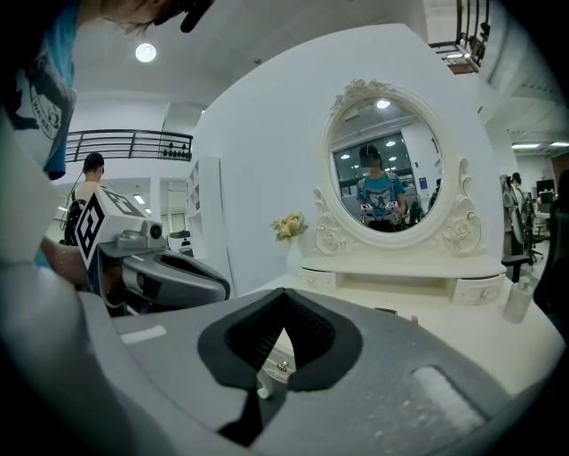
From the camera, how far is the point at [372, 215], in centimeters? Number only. 49.2
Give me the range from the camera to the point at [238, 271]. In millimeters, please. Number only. 1356
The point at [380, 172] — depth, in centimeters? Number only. 45.4
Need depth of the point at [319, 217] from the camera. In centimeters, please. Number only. 61.6
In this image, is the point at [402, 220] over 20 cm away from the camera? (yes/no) Yes
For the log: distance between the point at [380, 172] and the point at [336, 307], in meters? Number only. 0.588
